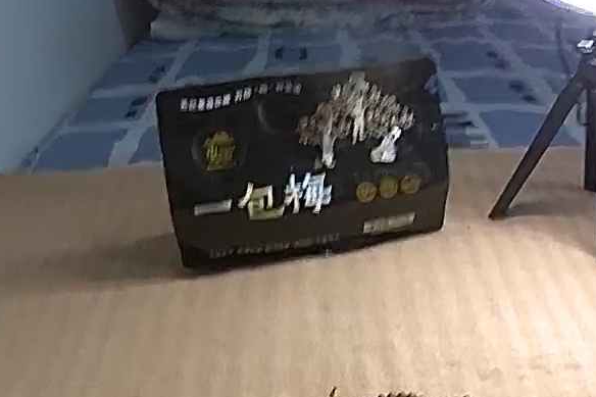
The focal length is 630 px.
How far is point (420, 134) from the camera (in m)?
0.528
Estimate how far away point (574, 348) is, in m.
0.448
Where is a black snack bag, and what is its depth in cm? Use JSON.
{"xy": [338, 159], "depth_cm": 51.4}
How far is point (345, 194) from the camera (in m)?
0.520
